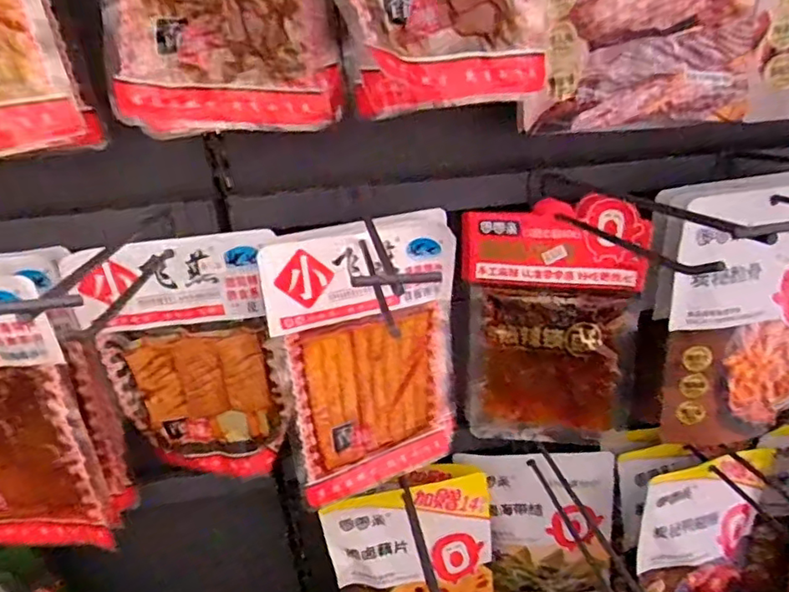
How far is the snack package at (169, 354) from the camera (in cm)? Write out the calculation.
Edge pixels: (193, 235), (193, 471)
Actual size ≈ 21.0 cm
Size in the image = 471 - 235 = 236 px
Focal length ≈ 590 px
Depth = focal length * actual size / size in the image = 590 * 21.0 / 236 = 52.5 cm
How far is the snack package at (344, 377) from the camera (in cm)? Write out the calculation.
Edge pixels: (358, 222), (358, 495)
Actual size ≈ 24.5 cm
Size in the image = 495 - 222 = 273 px
Depth = focal length * actual size / size in the image = 590 * 24.5 / 273 = 52.9 cm
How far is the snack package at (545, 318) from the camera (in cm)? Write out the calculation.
Edge pixels: (559, 200), (561, 442)
Actual size ≈ 23.5 cm
Size in the image = sqrt((561 - 559)^2 + (442 - 200)^2) = 242 px
Depth = focal length * actual size / size in the image = 590 * 23.5 / 242 = 57.3 cm
